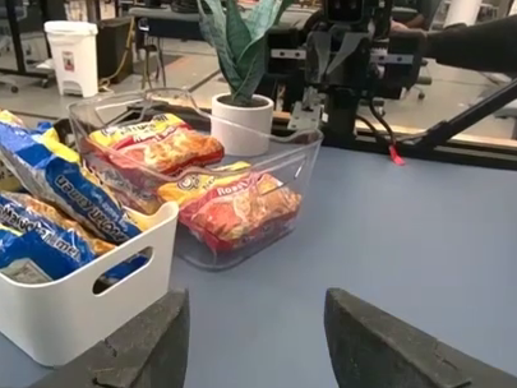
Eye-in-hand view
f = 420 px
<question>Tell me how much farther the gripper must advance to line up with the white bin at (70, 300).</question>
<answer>12.7 cm</answer>
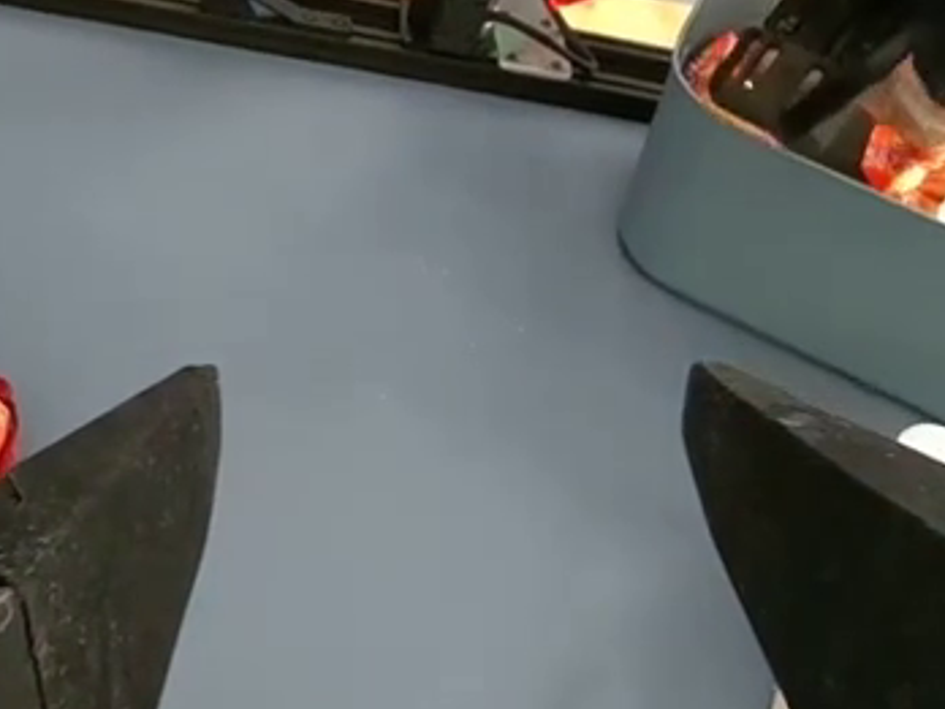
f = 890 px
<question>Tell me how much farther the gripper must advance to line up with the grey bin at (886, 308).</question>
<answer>29.3 cm</answer>
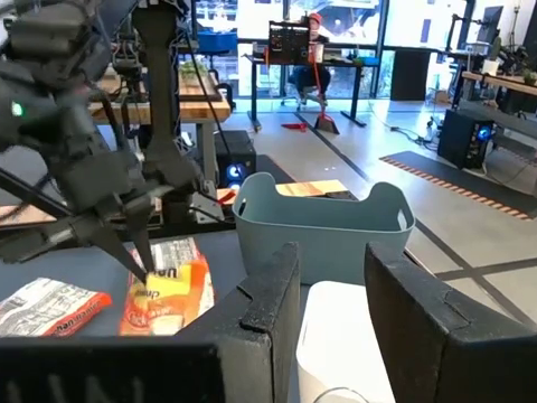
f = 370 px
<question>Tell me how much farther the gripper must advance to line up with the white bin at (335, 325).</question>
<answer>23.5 cm</answer>
